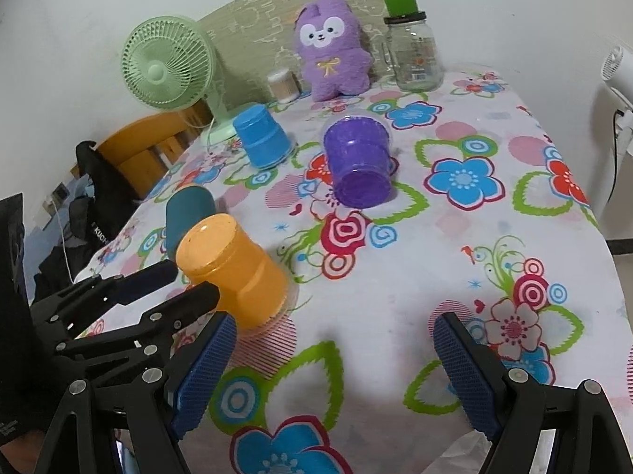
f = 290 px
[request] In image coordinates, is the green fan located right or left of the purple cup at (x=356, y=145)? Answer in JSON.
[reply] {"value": "left"}
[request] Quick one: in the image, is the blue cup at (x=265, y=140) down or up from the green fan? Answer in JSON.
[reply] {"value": "down"}
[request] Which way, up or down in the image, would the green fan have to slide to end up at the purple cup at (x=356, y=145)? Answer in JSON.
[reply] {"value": "down"}
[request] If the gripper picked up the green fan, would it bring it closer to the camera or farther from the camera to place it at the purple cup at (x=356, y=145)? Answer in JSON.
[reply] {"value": "closer"}
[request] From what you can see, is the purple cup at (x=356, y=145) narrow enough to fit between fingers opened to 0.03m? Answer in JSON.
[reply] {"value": false}
